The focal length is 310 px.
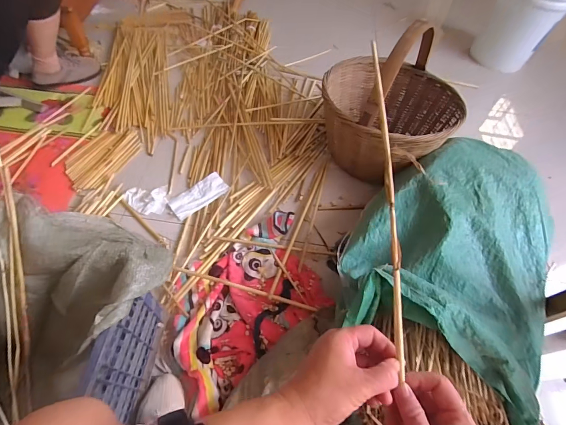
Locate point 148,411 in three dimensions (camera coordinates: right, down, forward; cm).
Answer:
(-26.3, 39.1, 61.7)

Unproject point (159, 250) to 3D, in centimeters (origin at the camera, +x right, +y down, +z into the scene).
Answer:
(-20.7, 6.4, 52.6)

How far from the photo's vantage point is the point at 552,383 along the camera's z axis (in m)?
0.814

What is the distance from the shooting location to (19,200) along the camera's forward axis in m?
0.532

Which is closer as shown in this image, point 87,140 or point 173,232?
point 173,232

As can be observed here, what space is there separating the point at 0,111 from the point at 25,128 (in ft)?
0.509

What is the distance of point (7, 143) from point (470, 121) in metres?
2.224

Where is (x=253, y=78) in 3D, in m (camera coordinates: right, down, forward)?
(-0.121, -0.544, 1.281)

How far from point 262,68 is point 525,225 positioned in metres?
1.079

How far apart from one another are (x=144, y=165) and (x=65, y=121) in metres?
0.338

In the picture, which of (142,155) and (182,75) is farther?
(182,75)

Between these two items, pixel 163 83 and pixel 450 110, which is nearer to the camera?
pixel 450 110

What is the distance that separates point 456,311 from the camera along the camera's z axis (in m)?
0.520

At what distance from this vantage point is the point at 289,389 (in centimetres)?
27.4

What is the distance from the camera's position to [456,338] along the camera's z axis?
52.6 centimetres

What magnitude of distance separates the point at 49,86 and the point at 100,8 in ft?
2.047

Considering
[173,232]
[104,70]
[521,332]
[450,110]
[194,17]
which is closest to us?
[521,332]

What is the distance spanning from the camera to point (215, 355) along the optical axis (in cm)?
70.0

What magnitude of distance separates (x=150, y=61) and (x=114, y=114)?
0.346 meters

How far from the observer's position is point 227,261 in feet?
2.751

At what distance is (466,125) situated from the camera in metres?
1.923

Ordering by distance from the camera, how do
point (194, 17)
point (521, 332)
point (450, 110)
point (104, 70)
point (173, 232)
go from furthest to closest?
point (194, 17), point (104, 70), point (450, 110), point (173, 232), point (521, 332)

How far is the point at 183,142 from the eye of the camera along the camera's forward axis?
1098mm
